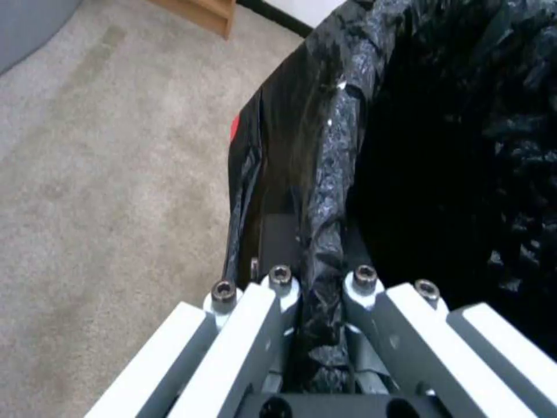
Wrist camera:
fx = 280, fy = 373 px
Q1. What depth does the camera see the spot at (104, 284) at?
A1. About 16.8 inches.

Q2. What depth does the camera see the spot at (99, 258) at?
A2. About 17.5 inches.

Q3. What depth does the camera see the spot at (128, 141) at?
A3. About 23.3 inches.

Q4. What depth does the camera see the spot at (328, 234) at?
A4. About 3.7 inches.

